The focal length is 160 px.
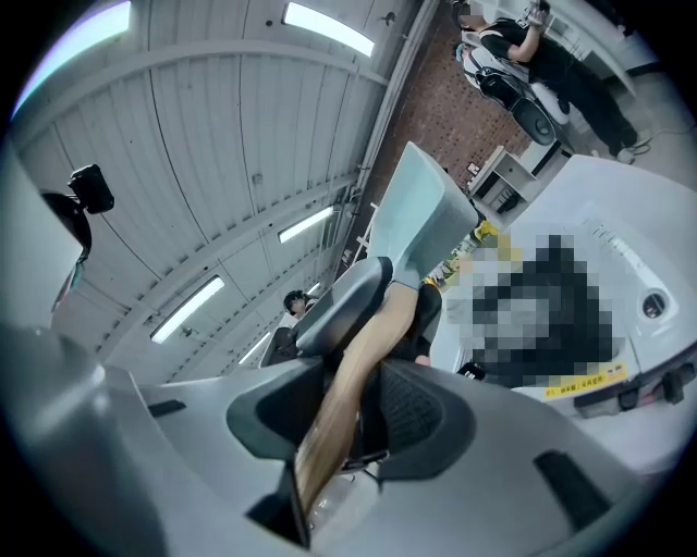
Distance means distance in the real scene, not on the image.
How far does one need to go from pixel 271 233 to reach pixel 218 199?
1.227m

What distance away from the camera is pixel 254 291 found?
333.3 cm

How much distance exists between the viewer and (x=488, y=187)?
2.016m

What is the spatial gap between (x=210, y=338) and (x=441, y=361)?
414.0cm

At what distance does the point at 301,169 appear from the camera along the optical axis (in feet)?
7.391

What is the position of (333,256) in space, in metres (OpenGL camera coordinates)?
(-0.572, 0.731, -5.278)

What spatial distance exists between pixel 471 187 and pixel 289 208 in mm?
2991

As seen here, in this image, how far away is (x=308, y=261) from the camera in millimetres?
4385

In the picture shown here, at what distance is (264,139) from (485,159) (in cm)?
321.4

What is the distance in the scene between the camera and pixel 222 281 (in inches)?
73.56

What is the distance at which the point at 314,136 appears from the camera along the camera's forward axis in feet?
6.398

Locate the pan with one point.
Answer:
[430,223]

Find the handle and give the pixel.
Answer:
(354, 391)

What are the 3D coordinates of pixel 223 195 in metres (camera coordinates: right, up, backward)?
(-1.494, 0.979, -1.524)

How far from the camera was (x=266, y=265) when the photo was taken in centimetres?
317.1

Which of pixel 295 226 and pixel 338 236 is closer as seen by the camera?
pixel 295 226

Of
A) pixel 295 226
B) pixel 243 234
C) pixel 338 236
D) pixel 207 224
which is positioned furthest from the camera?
pixel 338 236

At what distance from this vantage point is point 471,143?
6.056 feet

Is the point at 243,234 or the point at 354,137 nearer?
the point at 243,234
